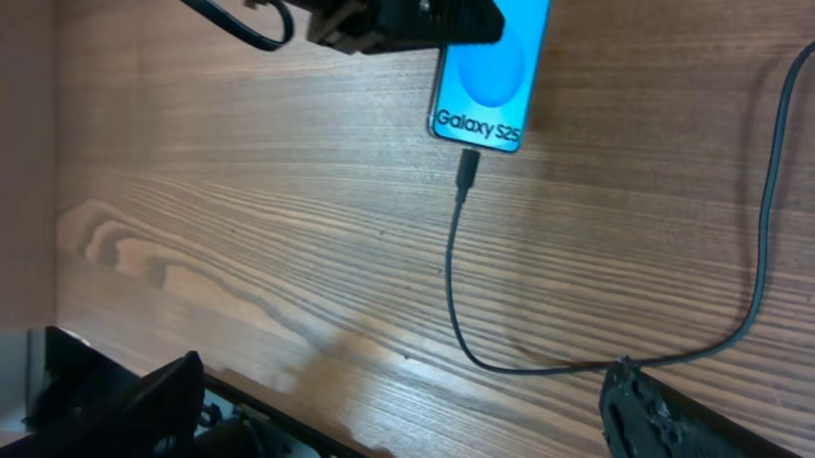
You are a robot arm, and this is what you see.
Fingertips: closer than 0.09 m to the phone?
Nope
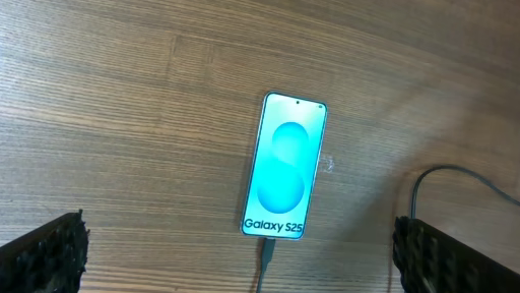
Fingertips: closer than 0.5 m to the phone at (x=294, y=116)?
Yep
